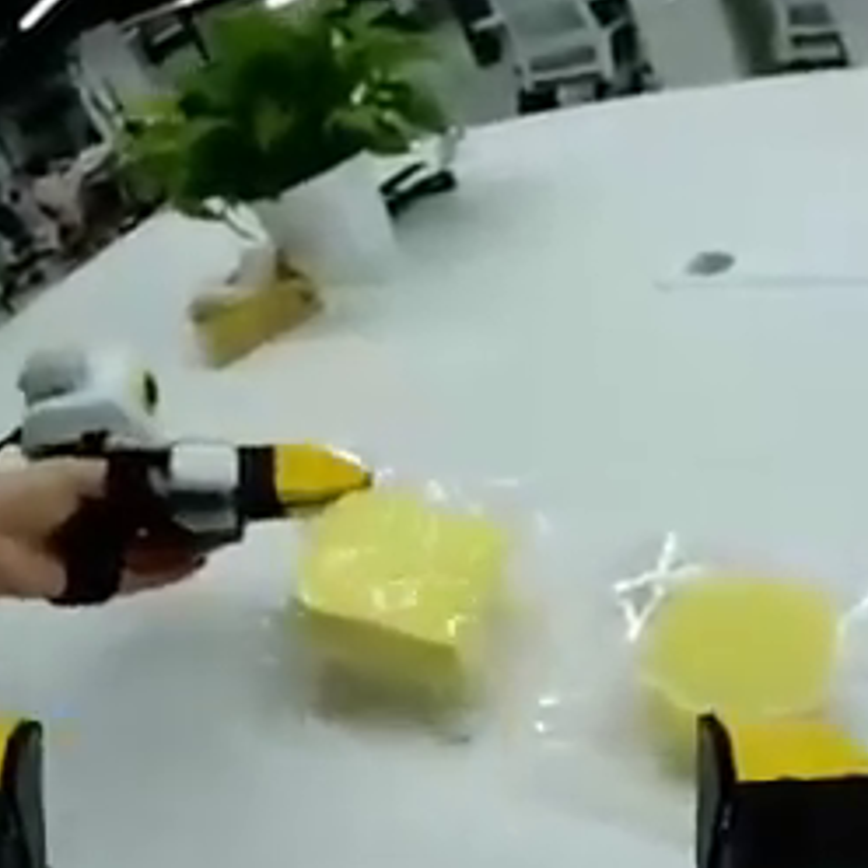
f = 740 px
Query: Hey, how wide's the square yellow silicone block at column 404, row 575?
(A) 16.9 centimetres
(B) 9.1 centimetres
(C) 4.9 centimetres
(D) 31.3 centimetres
Result: B
Query: In three-dimensional space, how far apart are the square yellow silicone block at column 404, row 575 and the white pot at column 334, row 225?
(A) 53.8 centimetres
(B) 12.6 centimetres
(C) 111.1 centimetres
(D) 26.0 centimetres
Result: A
Query: Find the depth of the square yellow silicone block at column 404, row 575.
(A) 96.4 centimetres
(B) 33.7 centimetres
(C) 67.9 centimetres
(D) 47.8 centimetres
Result: B
